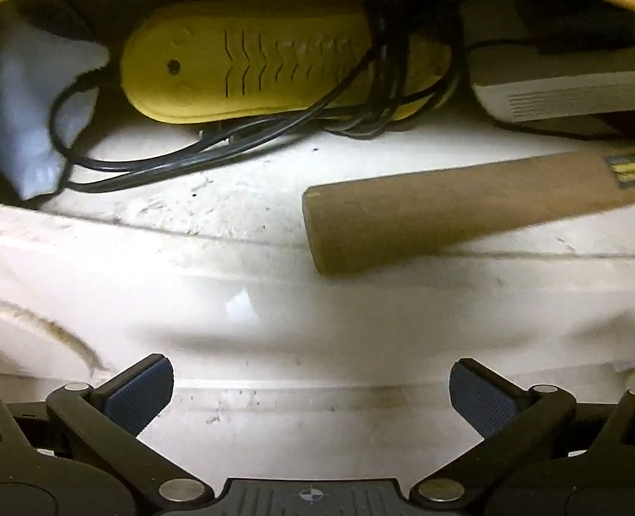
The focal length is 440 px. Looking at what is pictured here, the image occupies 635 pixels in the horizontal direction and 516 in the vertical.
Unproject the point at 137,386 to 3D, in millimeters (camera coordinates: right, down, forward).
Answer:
(-48, 35, 108)

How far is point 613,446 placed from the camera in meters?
0.06

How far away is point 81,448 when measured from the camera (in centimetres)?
7.2

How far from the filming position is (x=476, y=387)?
11.4cm

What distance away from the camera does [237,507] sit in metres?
0.06

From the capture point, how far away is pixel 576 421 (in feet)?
0.27

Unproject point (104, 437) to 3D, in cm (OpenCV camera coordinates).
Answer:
(-4.1, 3.5, 7.3)

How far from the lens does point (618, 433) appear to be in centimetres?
6.6

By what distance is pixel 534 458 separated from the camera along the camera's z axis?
0.07 metres

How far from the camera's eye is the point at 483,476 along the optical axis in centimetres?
6.3

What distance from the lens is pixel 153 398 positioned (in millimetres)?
117

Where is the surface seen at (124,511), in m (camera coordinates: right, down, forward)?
(-0.028, 0.037, 0.052)
